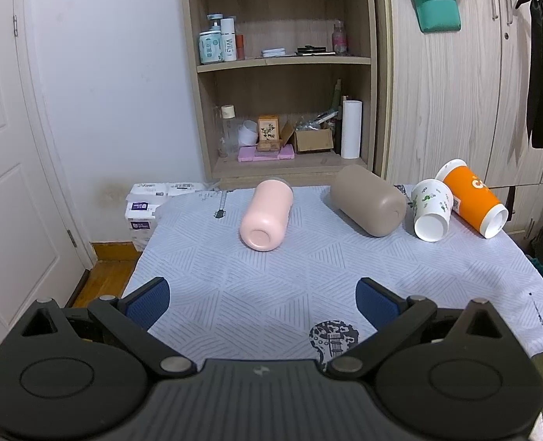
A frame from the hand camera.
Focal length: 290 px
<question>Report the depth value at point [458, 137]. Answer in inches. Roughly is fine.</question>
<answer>Its depth is about 27 inches.</answer>
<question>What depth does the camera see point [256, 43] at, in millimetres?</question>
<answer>It's about 840 millimetres away.</answer>
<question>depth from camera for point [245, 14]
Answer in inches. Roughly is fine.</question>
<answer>31 inches, roughly.</answer>
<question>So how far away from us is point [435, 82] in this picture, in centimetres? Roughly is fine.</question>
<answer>Estimated at 60 centimetres.</answer>
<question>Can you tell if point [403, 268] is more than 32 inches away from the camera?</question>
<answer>No</answer>
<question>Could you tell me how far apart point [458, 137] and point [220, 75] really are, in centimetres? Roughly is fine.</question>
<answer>About 78 centimetres.</answer>
